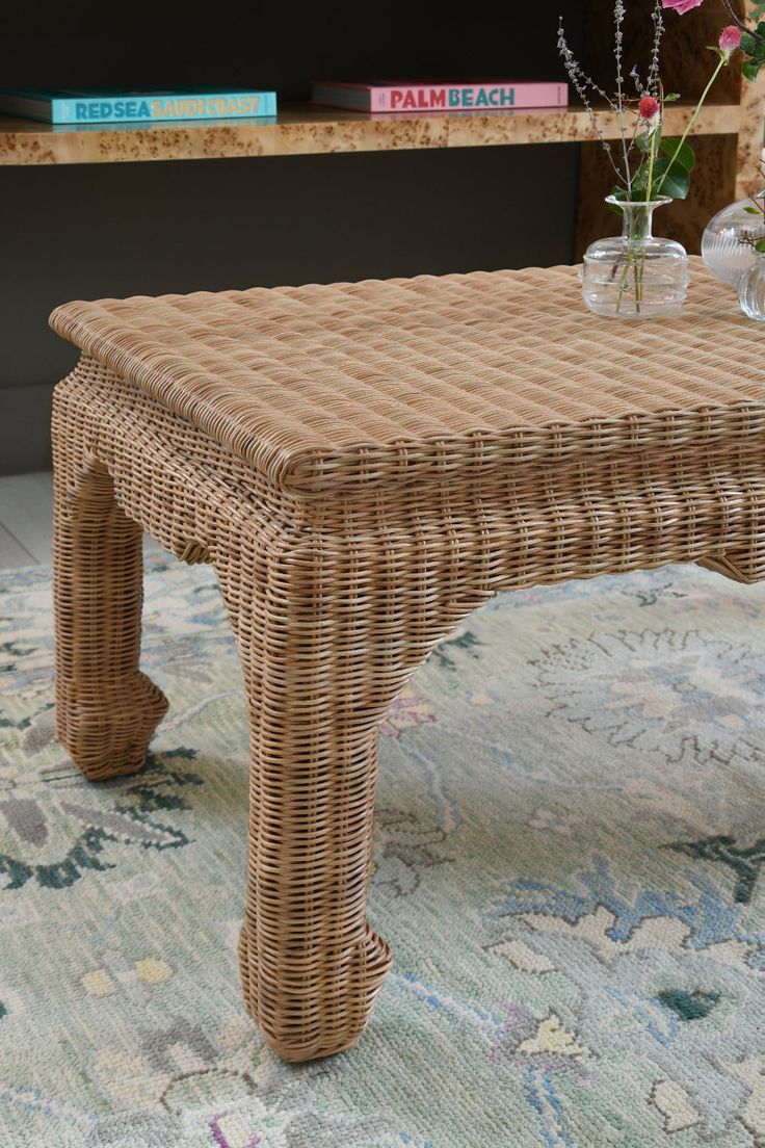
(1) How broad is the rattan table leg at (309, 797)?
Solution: I'd put it at 0.10 m.
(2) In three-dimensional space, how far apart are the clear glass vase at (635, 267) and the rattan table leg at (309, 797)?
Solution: I'd say 0.72 m.
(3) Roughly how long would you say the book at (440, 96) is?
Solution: Around 0.38 m long.
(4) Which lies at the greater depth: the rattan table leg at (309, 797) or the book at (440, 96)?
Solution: The book lies farther out.
